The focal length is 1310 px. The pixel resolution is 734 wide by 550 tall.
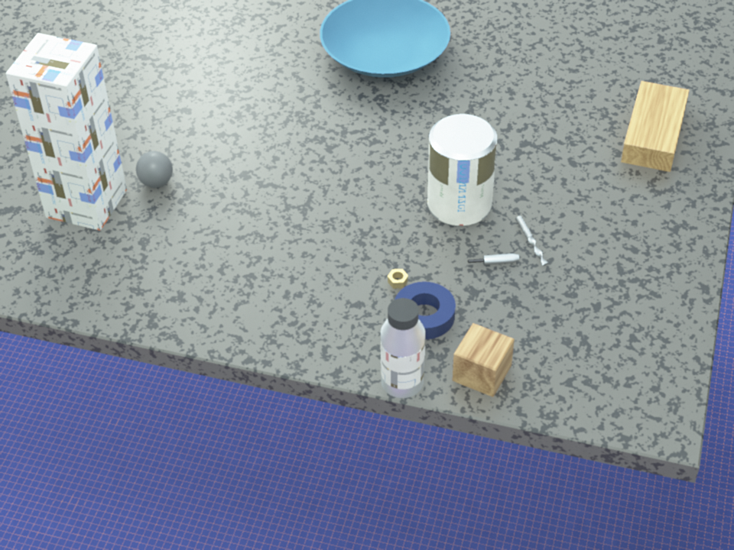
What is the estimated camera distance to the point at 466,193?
1.44m

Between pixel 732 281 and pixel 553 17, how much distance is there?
0.91 metres

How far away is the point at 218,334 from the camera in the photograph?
138.6cm

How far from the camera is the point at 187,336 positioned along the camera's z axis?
1.38 metres

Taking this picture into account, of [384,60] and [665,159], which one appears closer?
[665,159]

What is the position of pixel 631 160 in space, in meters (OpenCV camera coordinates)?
(0.313, -0.135, 1.548)

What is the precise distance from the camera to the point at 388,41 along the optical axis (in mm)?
1711

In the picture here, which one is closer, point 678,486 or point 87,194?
point 87,194

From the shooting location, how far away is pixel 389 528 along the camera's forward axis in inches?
83.02

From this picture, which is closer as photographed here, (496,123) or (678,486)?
(496,123)

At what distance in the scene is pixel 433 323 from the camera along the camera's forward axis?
1.37m

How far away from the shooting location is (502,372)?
1323 millimetres

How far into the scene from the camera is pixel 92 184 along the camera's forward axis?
144.4 centimetres

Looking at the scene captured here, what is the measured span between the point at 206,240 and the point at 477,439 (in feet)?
2.92

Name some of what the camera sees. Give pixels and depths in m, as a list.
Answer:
- can (461, 169): 1.418 m

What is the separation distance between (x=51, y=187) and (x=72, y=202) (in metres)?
0.03

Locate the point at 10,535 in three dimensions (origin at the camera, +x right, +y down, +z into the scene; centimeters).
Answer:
(-57.5, 42.1, 210.9)

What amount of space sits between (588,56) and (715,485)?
0.83 metres
